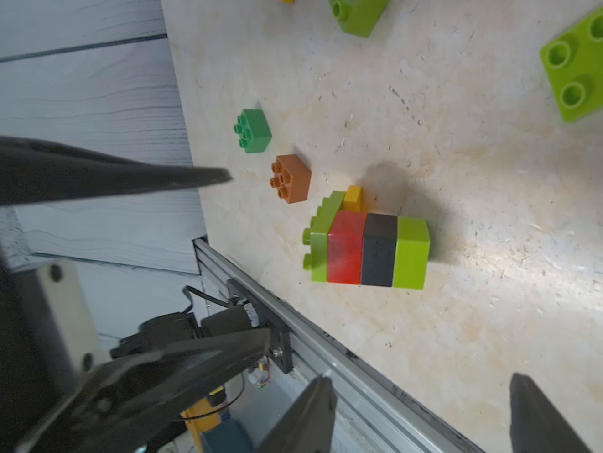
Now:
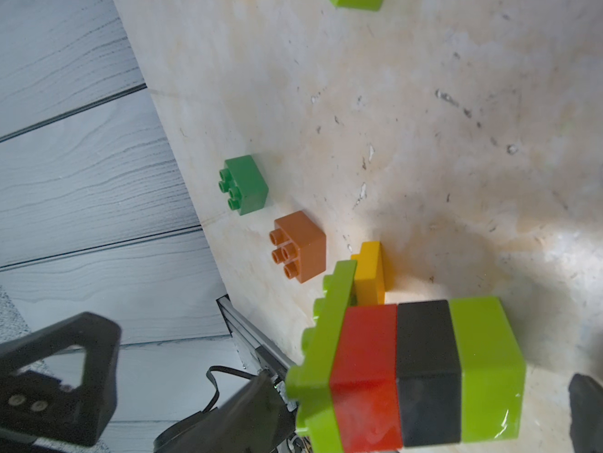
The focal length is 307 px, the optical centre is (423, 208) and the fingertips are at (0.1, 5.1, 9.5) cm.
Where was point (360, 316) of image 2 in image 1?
[345, 213]
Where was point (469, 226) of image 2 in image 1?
[398, 164]
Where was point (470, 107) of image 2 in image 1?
[404, 98]
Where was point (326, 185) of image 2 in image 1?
[318, 136]
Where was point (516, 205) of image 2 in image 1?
[420, 152]
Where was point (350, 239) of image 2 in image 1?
[329, 175]
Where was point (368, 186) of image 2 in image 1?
[346, 138]
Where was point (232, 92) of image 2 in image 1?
[257, 62]
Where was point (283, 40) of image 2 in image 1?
[306, 37]
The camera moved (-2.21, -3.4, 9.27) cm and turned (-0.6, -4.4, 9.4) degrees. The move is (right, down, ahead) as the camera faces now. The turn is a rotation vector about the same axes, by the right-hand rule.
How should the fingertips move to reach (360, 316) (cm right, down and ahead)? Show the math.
In image 1: (345, 213)
Lens distortion: small
Without the rotation = (345, 213) rotated by (0.6, 4.4, -9.4) degrees = (371, 220)
Disparity in y = 220 − 316 = -96 px
Pixels from centre = 220 − 208 = 12 px
Depth = (focal length × move down − pixels from centre × move ahead) / disparity = (307 × (-3.4) − 12 × 9.27) / (-96) = (-1043.8 − 111.24) / (-96) = -1155.04 / (-96) = 12.0 cm
Right of the camera ≈ -2.5 cm
Down from the camera ≈ 3.9 cm
Offset = (right, down, depth) − fingertips = (-2.5, 3.9, 12.0) − (0.1, 5.1, 9.5) = (-2.6, -1.2, 2.5) cm
Would closing now pinch that exact spot? no
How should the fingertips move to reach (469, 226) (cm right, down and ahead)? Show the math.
In image 1: (398, 164)
Lens distortion: small, but non-square pixels can throw off triangulation
Depth ≈ 11.3 cm
Right of the camera = (x − centre x) × depth / focal length = (469 − 423) × 11.3 / 307 = 1.7 cm
Down from the camera = (y − centre y) × depth / focal length = (226 − 208) × 11.3 / 307 = 0.7 cm
Offset = (right, down, depth) − fingertips = (1.7, 0.7, 11.3) − (0.1, 5.1, 9.5) = (1.6, -4.4, 1.8) cm
Would closing now pinch that exact spot? no
